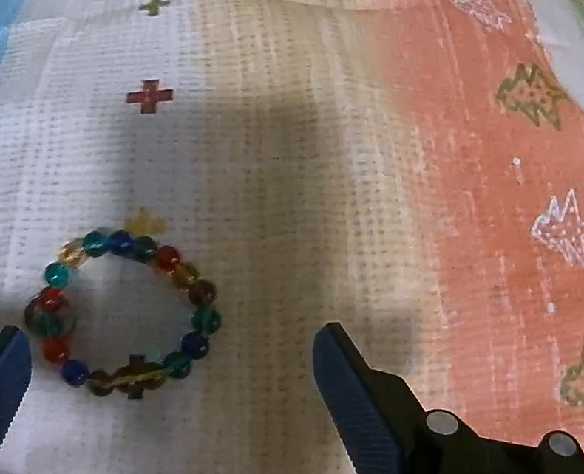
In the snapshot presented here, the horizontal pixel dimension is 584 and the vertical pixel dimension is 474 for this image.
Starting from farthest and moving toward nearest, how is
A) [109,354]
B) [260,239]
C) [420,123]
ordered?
1. [420,123]
2. [260,239]
3. [109,354]

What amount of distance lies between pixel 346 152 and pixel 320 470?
0.120 m

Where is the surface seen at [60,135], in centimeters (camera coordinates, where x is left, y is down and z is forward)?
(9.8, -4.4, 17.4)

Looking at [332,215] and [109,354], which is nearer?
[109,354]

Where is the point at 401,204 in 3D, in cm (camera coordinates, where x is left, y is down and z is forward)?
(-4.4, -1.2, 17.8)

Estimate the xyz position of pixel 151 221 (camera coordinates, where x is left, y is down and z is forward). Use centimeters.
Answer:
(5.2, -0.6, 16.5)

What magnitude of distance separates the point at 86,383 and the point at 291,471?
76 millimetres

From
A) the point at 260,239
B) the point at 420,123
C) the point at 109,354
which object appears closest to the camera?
the point at 109,354

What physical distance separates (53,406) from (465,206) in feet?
0.583

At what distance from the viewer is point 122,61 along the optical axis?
0.624 feet

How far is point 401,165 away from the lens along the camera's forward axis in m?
0.185

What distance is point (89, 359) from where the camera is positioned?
0.143 meters

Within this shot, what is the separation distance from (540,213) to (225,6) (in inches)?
7.13

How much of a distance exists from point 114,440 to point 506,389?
0.476 ft

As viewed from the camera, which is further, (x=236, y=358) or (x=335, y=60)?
(x=335, y=60)

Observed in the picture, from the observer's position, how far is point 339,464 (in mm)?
139

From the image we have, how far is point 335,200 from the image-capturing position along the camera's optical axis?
0.175 m

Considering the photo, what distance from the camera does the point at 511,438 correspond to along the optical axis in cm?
15.0

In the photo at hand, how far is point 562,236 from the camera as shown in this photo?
0.607ft

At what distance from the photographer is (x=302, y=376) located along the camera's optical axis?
0.490ft

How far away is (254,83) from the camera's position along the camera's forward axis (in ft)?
0.625

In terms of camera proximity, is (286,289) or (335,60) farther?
(335,60)

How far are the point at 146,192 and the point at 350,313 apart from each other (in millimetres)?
89
